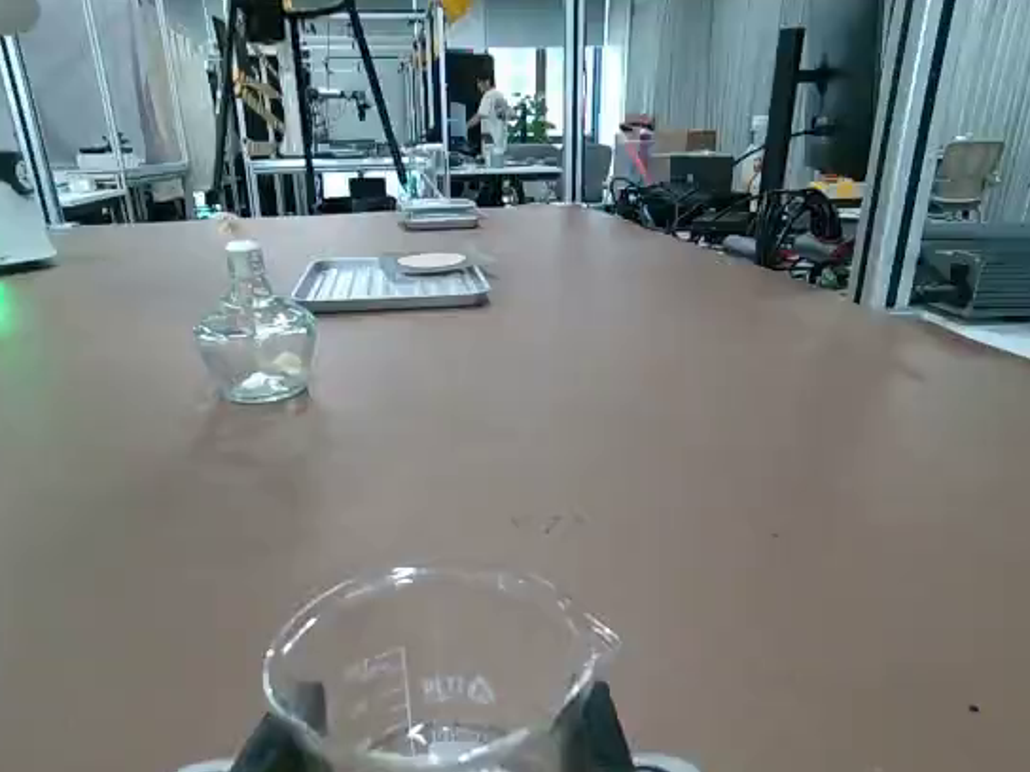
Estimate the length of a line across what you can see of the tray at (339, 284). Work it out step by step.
Actual size ≈ 20.5 cm
Opposite edges: (296, 287), (485, 278)
Size in pixels = sqrt((485 - 296)^2 + (287 - 278)^2) = 189 px
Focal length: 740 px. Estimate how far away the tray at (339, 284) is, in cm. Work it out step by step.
Distance = focal length * actual size / size in pixels = 740 * 20.5 / 189 = 80.3 cm
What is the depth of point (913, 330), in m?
0.619
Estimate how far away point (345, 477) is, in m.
0.367
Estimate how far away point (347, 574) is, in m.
0.284
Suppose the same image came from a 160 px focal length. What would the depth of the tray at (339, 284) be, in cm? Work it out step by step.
Distance = focal length * actual size / size in pixels = 160 * 20.5 / 189 = 17.4 cm
